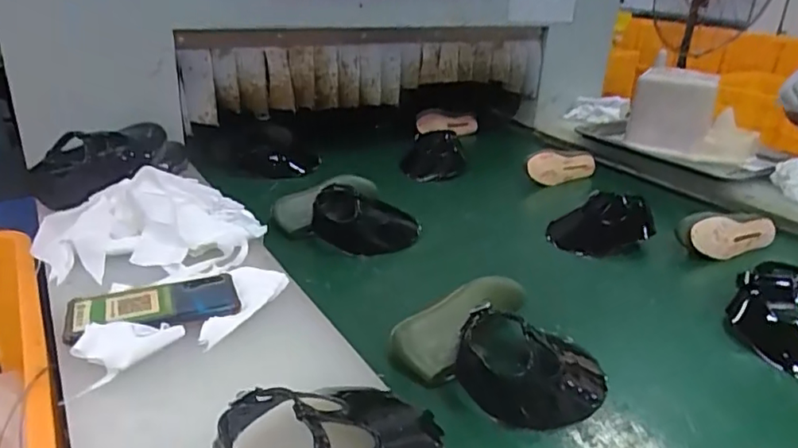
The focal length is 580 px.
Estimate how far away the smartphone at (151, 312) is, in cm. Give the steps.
Edges: (64, 324), (237, 292)
Real size across the view ≈ 18.0 cm
Size in the image = √((237 - 64)² + (324 - 292)²) = 176 px
Distance = focal length × real size / size in the image = 580 × 18.0 / 176 = 59.3 cm
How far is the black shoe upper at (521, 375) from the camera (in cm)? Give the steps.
Edges: (460, 329), (603, 403)
Real size across the view ≈ 15.8 cm
Size in the image = √((603 - 460)² + (403 - 329)²) = 161 px
Distance = focal length × real size / size in the image = 580 × 15.8 / 161 = 56.9 cm
